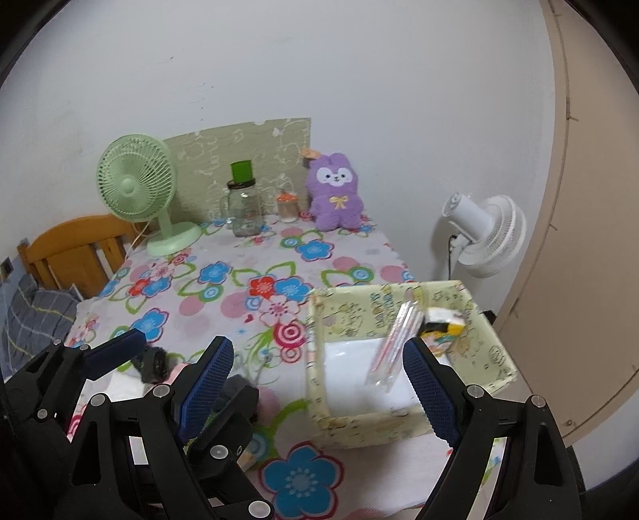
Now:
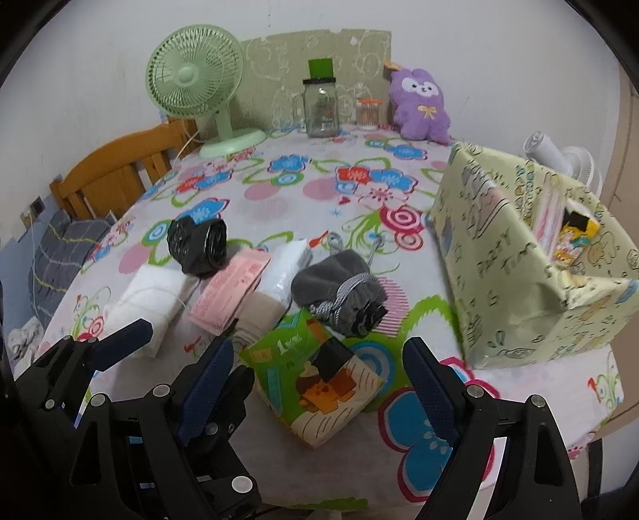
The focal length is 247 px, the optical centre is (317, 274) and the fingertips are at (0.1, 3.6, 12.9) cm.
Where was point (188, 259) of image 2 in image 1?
[144, 372]
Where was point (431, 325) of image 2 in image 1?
[294, 421]
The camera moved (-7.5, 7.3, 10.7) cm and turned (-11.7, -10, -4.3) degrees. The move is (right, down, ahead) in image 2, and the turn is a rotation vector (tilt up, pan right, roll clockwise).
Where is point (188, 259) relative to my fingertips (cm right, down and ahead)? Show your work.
In image 1: (144, 372)
Lens distortion: too large to triangulate
Depth by eye ≈ 19.7 cm
Right of the camera ≈ -11.4 cm
Down from the camera ≈ -1.3 cm
Offset = (right, down, depth) - fingertips = (-11.4, -1.3, 19.7) - (0.1, 3.6, 12.9) = (-11.5, -4.9, 6.8) cm
If I closed now, would that point be between the fingertips? no
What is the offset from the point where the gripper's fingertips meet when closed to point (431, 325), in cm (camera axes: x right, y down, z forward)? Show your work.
In image 1: (294, 421)
Lens distortion: too large to triangulate
Depth by eye ≈ 16.6 cm
Right of the camera ≈ 8.4 cm
Down from the camera ≈ 3.8 cm
Offset = (right, down, depth) - fingertips = (8.4, 3.8, 16.6) - (0.1, 3.6, 12.9) = (8.3, 0.2, 3.7) cm
If I closed now, would that point be between the fingertips? no
